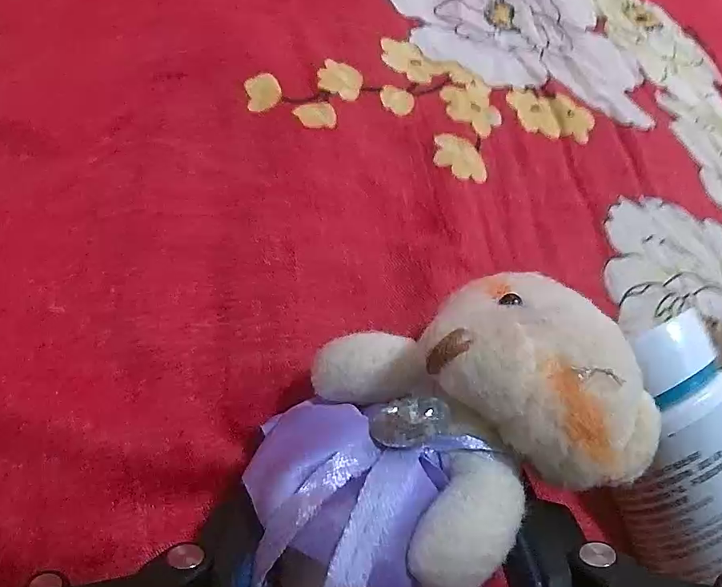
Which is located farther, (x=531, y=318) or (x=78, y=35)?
(x=78, y=35)

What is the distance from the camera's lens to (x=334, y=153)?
0.517ft

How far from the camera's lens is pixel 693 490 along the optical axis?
0.329 feet

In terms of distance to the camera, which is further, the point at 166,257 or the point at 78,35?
the point at 78,35

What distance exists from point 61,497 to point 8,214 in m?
0.085

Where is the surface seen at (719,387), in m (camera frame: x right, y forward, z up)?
(0.098, 0.108, -0.024)

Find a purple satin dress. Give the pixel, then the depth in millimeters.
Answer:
(389, 492), 83 millimeters

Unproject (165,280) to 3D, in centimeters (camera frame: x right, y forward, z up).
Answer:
(-5.2, 12.4, 0.4)

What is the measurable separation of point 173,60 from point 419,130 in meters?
0.097

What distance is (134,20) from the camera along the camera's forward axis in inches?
6.70

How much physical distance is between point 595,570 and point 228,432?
84 mm

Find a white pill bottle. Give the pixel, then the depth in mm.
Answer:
(695, 450), 102 mm

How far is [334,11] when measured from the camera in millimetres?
199

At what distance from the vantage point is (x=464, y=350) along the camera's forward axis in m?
0.092

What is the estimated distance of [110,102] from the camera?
0.484 feet

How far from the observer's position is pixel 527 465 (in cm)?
8.8

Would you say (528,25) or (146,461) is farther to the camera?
(528,25)

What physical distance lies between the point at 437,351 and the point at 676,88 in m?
0.288

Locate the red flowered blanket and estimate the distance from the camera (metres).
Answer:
(86, 186), 0.131 metres

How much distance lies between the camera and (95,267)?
0.397 feet
